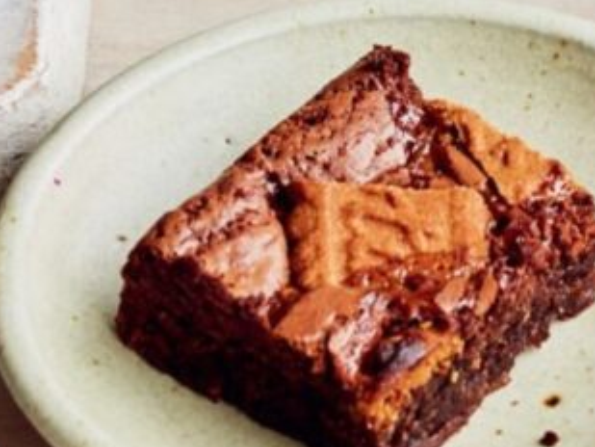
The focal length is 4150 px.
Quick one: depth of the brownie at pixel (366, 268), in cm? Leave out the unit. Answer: 70.2
